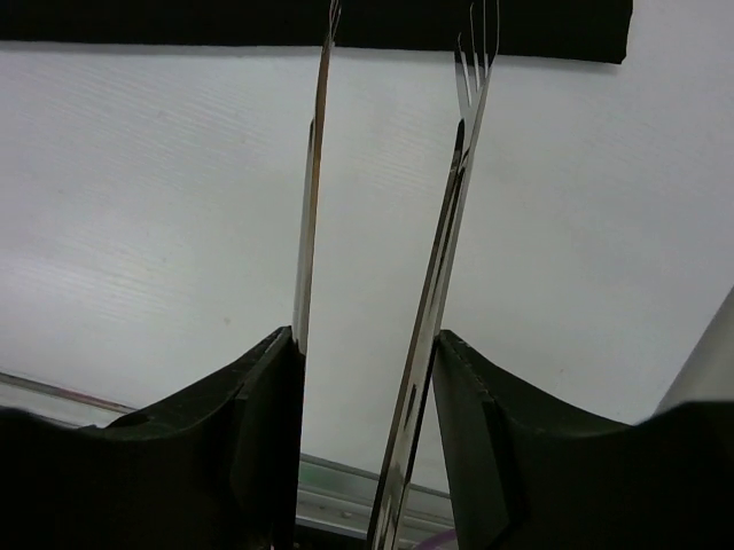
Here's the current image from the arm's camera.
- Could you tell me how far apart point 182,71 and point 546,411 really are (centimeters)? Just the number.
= 29.8
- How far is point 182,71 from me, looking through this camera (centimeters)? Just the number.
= 28.7
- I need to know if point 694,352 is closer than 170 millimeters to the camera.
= No.
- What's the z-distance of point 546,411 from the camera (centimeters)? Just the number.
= 7.7
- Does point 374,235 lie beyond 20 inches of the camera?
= No.
